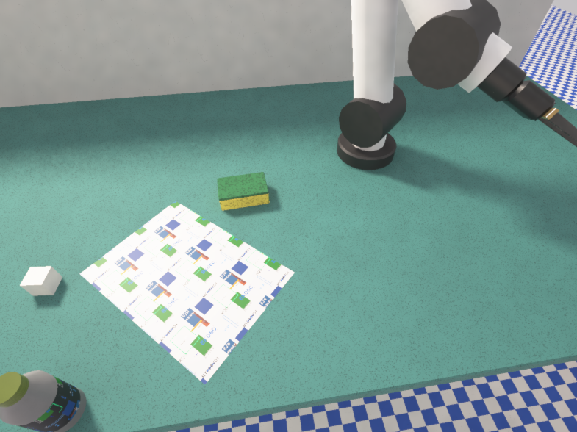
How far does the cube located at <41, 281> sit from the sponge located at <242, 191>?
0.352 meters.
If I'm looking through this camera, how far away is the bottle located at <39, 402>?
0.334 meters.
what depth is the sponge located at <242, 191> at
0.616 meters.
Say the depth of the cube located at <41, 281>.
0.488 meters.
